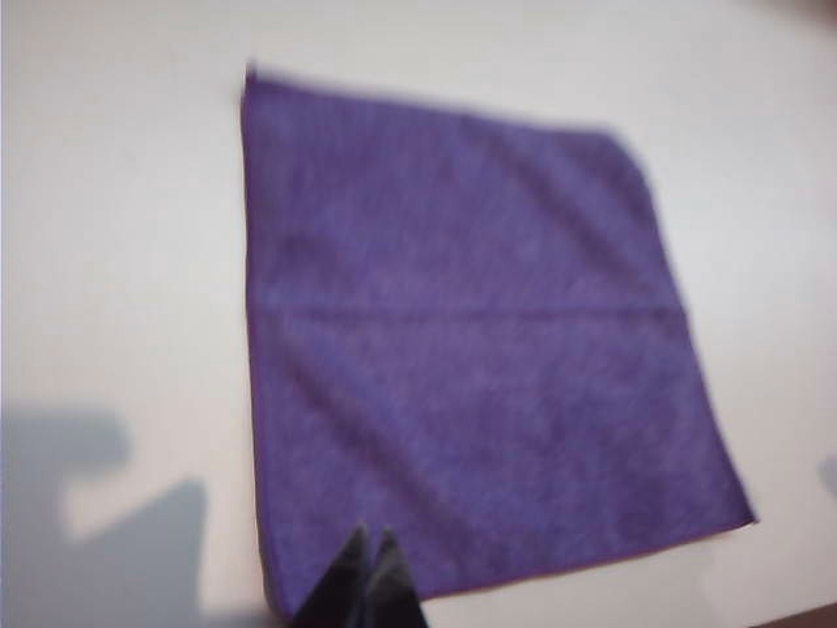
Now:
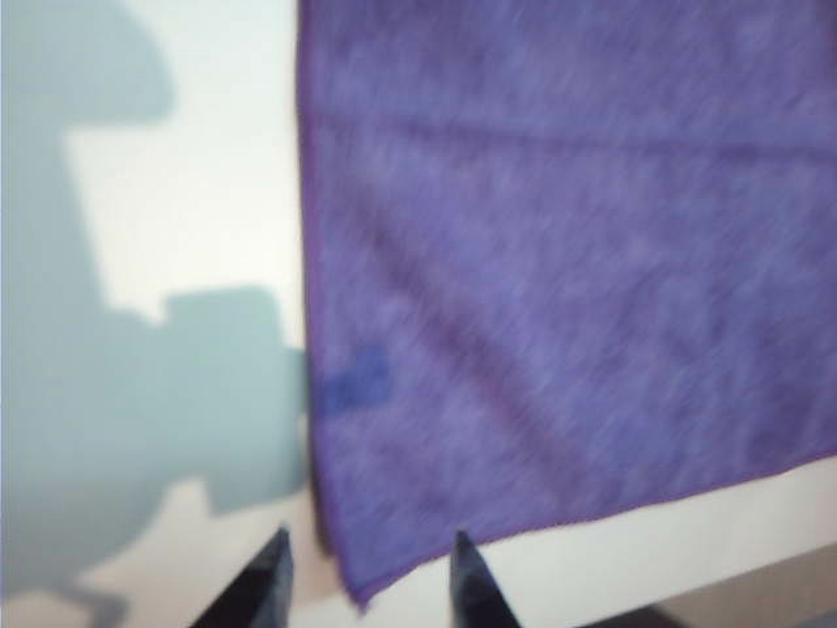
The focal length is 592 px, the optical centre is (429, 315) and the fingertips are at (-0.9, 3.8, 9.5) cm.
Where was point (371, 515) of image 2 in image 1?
[304, 570]
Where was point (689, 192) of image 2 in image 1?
[508, 341]
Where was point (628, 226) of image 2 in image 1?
[469, 364]
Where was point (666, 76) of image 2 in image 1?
[474, 276]
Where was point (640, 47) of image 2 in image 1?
[452, 262]
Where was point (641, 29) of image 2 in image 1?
[451, 252]
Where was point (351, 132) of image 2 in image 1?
[276, 318]
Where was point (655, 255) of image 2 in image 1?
[494, 381]
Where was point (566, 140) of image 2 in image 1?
[414, 314]
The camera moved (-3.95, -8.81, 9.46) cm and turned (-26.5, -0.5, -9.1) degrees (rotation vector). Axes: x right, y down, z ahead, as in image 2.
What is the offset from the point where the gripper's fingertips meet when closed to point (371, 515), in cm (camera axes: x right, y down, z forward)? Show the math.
In image 1: (304, 570)
Lens distortion: small
With the camera's turn undone = (304, 570) rotated by (26.5, 0.5, 9.1) degrees = (304, 262)
Disparity in y = 262 - 515 = -253 px
Pixels from centre = 262 - 315 = -53 px
Depth = (focal length · move down - pixels from centre · move ahead) / disparity = (592 · (-8.81) - (-53) · 9.46) / (-253) = (-5215.52 - (-501.38)) / (-253) = -4714.14 / (-253) = 18.6 cm
Right of the camera = (x - centre x) · depth / focal length = (371 - 429) · 18.6 / 592 = -1.8 cm
Down from the camera = (y - centre y) · depth / focal length = (515 - 315) · 18.6 / 592 = 6.3 cm
Offset = (right, down, depth) - fingertips = (-1.8, 6.3, 18.6) - (-0.9, 3.8, 9.5) = (-0.9, 2.5, 9.1) cm
If I closed now, would that point be between the fingertips? no
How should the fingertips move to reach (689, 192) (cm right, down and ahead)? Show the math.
In image 1: (508, 341)
Lens distortion: small
With the camera's turn undone = (508, 341) rotated by (26.5, 0.5, 9.1) degrees = (538, 67)
Disparity in x = 538 - 689 = -151 px
Pixels from centre = 538 - 429 = 109 px
Depth = (focal length · move right - pixels from centre · move ahead) / disparity = (592 · (-3.95) - 109 · 9.46) / (-151) = (-2338.4 - 1031.14) / (-151) = -3369.54 / (-151) = 22.3 cm
Right of the camera = (x - centre x) · depth / focal length = (689 - 429) · 22.3 / 592 = 9.8 cm
Down from the camera = (y - centre y) · depth / focal length = (192 - 315) · 22.3 / 592 = -4.6 cm
Offset = (right, down, depth) - fingertips = (9.8, -4.6, 22.3) - (-0.9, 3.8, 9.5) = (10.7, -8.4, 12.8) cm
If I closed now, would that point be between the fingertips? no
